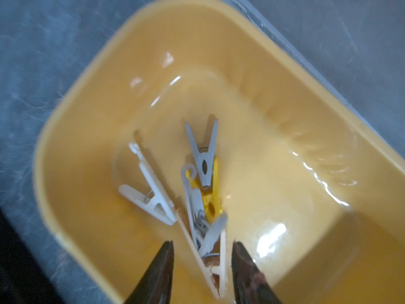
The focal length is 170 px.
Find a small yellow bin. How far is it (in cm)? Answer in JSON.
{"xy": [260, 105], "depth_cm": 14.7}
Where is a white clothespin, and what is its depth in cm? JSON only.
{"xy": [223, 263], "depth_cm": 14.7}
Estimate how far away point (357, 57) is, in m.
0.16
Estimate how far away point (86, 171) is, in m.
0.13
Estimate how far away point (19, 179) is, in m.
0.18
